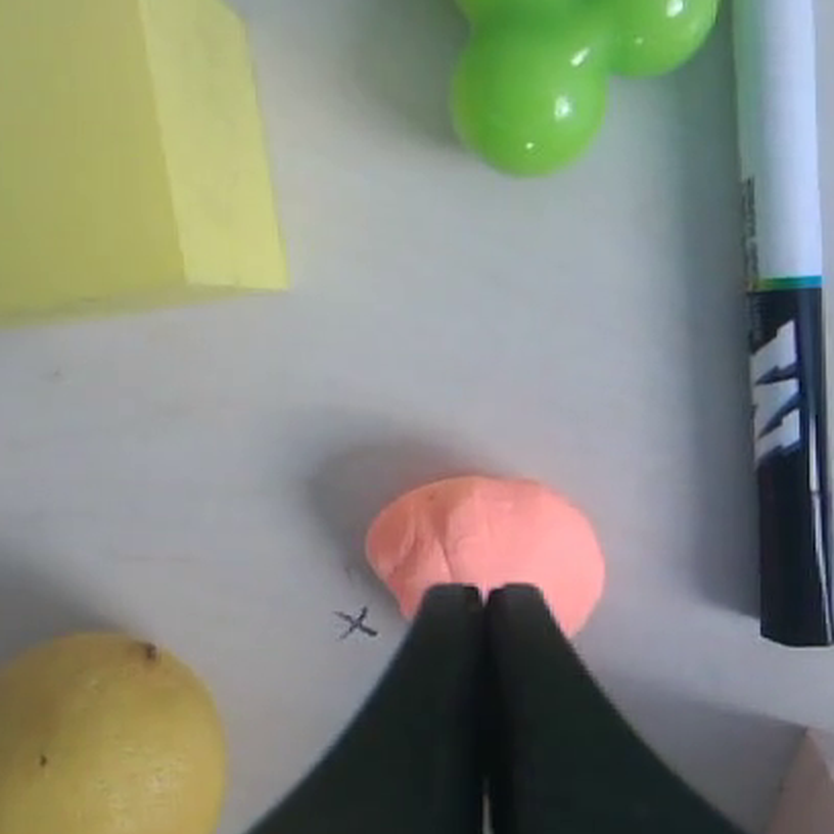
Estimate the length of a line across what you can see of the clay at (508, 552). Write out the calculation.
Actual size ≈ 5.1 cm
Edge pixels: (367, 537), (603, 563)
Size in pixels = √((603 - 367)² + (563 - 537)²) = 237 px
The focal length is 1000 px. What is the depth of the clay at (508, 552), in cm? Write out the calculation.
Distance from the camera = focal length · actual size / size in pixels = 1000 · 5.1 / 237 = 21.5 cm
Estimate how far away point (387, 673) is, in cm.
9.4
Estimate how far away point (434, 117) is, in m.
0.222
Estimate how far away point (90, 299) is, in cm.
17.2
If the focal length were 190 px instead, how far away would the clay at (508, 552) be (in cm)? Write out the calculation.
Distance from the camera = focal length · actual size / size in pixels = 190 · 5.1 / 237 = 4.1 cm
